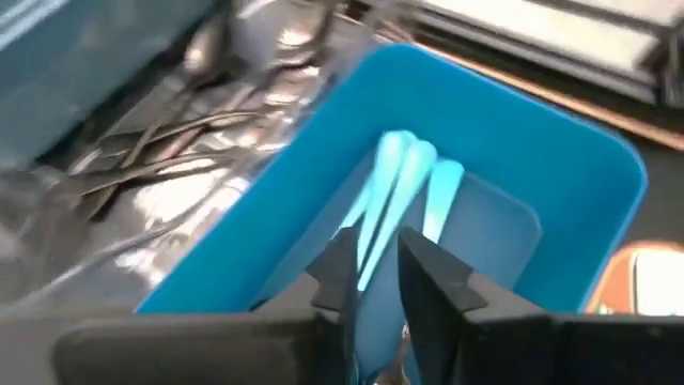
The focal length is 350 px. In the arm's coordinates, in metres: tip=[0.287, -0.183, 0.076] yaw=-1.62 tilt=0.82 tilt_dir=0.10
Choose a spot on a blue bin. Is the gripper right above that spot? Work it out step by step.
Blue bin: at (556, 160)
Going straight down, the gripper lands at: (385, 296)
Gap right in the image: about 0.083 m
Gap up in the image: about 0.054 m
Image right, in the arm's axes = (cos(yaw), sin(yaw)) = (cos(-1.62), sin(-1.62)) = (-0.049, -0.999)
Image up, in the arm's axes = (-sin(yaw), cos(yaw)) = (0.999, -0.049)
Move = gap right * image right + gap up * image up = 0.083 * (-0.049, -0.999) + 0.054 * (0.999, -0.049) = (0.050, -0.086) m
Goal = tip + move = (0.287, -0.183) + (0.050, -0.086) = (0.337, -0.269) m
Length of the move = sqrt(0.050^2 + (-0.086)^2) = 0.099 m
Lined up (within 0.02 m)? 0.099 >= 0.02, so no
